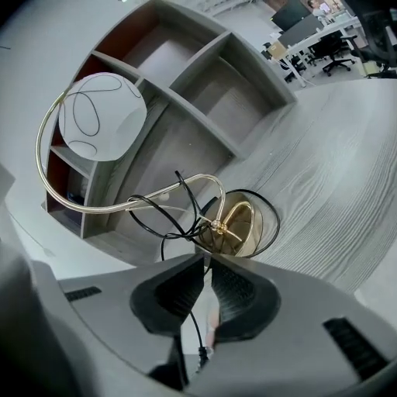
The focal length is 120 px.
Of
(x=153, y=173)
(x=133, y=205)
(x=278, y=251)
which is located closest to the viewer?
(x=278, y=251)

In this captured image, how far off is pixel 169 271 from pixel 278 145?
273 mm

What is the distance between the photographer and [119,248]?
44.1 centimetres

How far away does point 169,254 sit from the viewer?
37.7 centimetres

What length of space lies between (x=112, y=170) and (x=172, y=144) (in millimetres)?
227

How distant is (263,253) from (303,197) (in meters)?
0.088

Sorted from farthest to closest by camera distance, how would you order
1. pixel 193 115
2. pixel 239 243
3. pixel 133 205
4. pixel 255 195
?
pixel 193 115 > pixel 255 195 > pixel 239 243 > pixel 133 205

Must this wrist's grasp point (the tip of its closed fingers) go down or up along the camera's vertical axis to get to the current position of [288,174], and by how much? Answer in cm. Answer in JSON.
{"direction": "up", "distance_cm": 8.8}

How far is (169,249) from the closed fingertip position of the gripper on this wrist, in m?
0.337

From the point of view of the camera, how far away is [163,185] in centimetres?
43.1

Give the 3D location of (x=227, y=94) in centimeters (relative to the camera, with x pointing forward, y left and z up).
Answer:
(29.5, -8.9, 33.8)

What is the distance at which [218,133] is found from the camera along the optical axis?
25.1cm

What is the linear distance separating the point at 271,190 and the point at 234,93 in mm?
356

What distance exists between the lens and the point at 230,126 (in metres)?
0.345

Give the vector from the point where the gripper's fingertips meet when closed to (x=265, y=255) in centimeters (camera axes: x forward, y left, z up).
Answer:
(1.5, -8.1, -1.9)

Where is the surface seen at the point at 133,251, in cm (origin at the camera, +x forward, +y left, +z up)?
(47.9, 29.9, -23.9)

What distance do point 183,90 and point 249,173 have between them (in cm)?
32.8

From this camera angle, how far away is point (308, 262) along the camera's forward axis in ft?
0.255

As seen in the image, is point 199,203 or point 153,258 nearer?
point 199,203

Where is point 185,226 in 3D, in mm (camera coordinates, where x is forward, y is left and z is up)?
(384, 43, -94)

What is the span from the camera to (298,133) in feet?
0.522

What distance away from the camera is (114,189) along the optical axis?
39.3cm

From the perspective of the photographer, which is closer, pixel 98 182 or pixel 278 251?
pixel 278 251

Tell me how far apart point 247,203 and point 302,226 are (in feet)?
0.333

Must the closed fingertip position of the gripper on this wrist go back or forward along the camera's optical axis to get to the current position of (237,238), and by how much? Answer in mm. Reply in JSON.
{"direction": "forward", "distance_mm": 67}

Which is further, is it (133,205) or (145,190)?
(145,190)

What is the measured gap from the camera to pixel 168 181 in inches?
16.75
